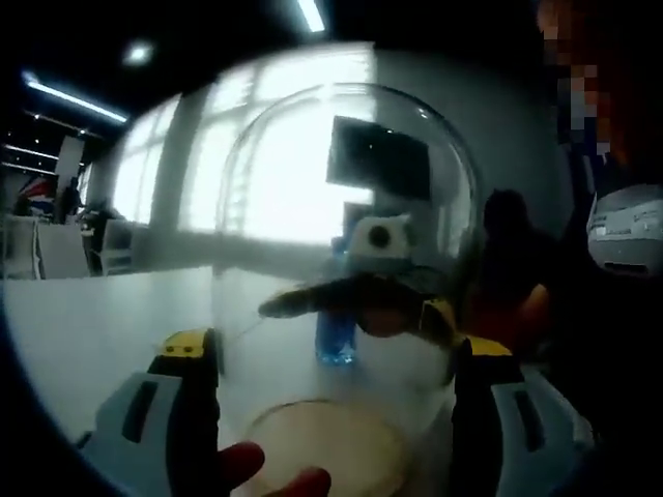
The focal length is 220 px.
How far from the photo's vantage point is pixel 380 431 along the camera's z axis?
0.566 ft
